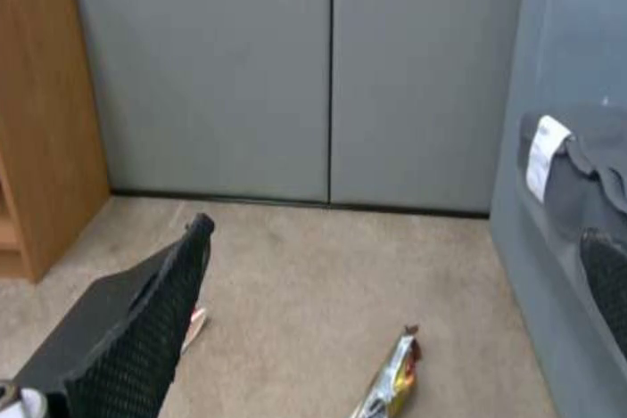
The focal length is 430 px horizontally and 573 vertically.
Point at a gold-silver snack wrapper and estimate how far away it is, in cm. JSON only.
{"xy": [389, 389], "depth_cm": 63.0}
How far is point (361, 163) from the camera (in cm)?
105.4
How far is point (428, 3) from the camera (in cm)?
91.8
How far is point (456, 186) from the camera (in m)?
1.07
